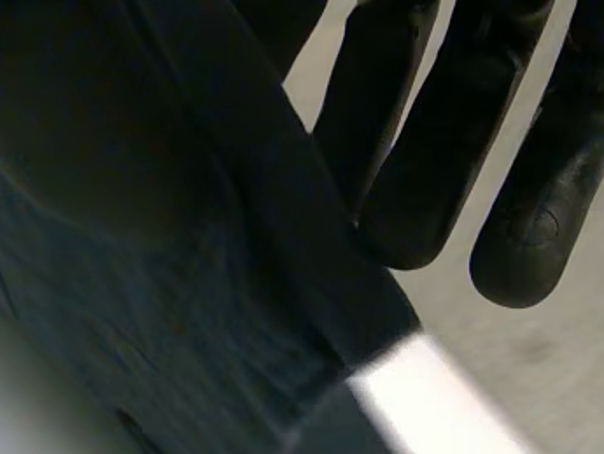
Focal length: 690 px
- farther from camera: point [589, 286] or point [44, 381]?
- Point [589, 286]
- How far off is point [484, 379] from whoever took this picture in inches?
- 27.0 in
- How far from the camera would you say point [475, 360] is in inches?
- 27.2 in
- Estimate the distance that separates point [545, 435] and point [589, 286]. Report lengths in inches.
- 5.9 in
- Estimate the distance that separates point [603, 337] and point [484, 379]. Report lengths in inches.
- 4.8 in
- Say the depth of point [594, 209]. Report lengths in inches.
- 25.2 in
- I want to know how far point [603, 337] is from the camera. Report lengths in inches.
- 24.9 in
